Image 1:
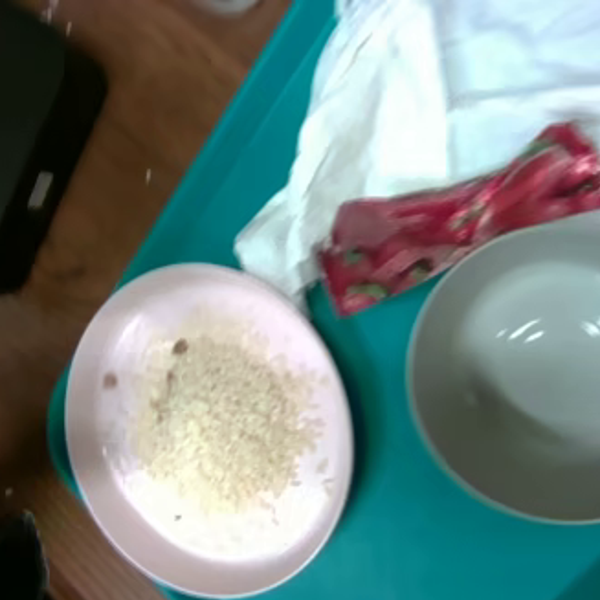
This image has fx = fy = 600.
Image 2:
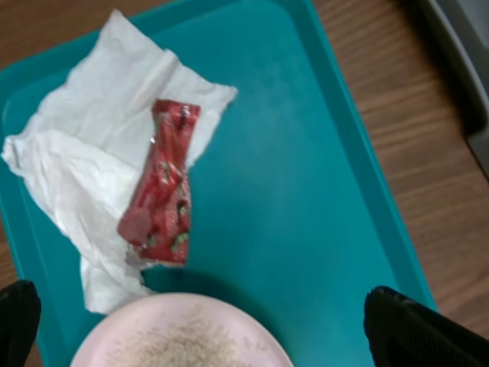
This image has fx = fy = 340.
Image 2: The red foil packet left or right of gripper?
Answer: left
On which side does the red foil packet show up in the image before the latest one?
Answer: right
